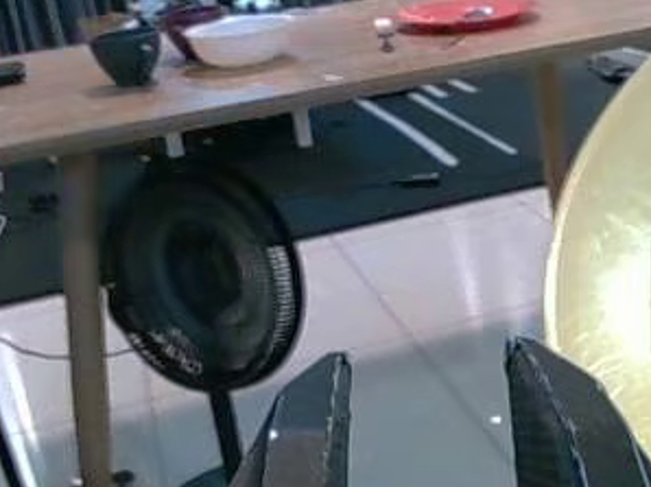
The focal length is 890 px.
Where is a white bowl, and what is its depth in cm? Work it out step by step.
Pixel: (234, 40)
Endpoints: (193, 44), (287, 38)
Size in the image = sqrt((287 - 193)**2 + (44 - 38)**2) = 94 px
Real size ~ 12.2 cm
Distance from the camera = focal length * real size / size in the image = 890 * 12.2 / 94 = 115.5 cm
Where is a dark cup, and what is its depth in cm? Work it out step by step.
Pixel: (127, 53)
Endpoints: (95, 56), (158, 56)
Size in the image = 158 - 95 = 63 px
Real size ~ 7.6 cm
Distance from the camera = focal length * real size / size in the image = 890 * 7.6 / 63 = 107.4 cm
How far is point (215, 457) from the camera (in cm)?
143.3
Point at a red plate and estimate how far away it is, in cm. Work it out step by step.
Pixel: (481, 9)
Endpoints: (400, 18), (531, 9)
Size in the image = sqrt((531 - 400)**2 + (18 - 9)**2) = 131 px
Real size ~ 17.6 cm
Distance from the camera = focal length * real size / size in the image = 890 * 17.6 / 131 = 119.6 cm
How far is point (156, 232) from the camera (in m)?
1.11
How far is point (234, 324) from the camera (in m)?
1.13
